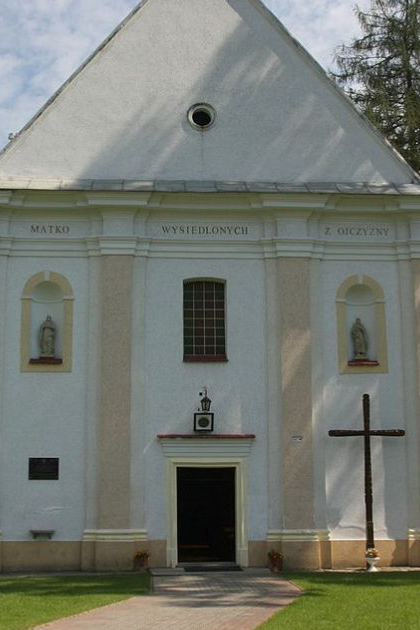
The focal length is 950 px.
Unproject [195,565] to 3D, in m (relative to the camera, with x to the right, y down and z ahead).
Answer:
(-0.32, 5.53, 21.11)

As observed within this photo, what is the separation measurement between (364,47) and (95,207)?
45.9ft

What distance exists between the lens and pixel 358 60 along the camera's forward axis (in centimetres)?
3146

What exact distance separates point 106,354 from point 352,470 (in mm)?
6151

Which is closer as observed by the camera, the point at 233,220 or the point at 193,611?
the point at 193,611

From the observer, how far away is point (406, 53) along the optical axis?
30811 millimetres

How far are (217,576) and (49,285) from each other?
756 centimetres

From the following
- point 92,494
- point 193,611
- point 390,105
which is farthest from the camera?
point 390,105

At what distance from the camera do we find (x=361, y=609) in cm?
1407

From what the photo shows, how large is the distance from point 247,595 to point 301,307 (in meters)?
7.45

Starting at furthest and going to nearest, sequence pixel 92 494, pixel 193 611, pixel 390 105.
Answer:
pixel 390 105, pixel 92 494, pixel 193 611

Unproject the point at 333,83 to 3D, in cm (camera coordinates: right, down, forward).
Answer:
(304, -570, 2326)

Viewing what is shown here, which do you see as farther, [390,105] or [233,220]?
[390,105]

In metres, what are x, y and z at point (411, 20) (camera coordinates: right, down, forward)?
(6.54, -9.57, 30.69)

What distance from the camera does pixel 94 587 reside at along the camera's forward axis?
57.8ft

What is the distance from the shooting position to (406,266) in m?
22.6

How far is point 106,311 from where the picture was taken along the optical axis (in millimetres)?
21484

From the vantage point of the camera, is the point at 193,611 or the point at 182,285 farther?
the point at 182,285

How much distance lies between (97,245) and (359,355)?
6.62 m

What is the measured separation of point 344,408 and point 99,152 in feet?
27.2

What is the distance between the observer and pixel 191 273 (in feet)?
72.7

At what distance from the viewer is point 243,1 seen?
76.8ft

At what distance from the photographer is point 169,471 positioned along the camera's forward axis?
21.2 meters
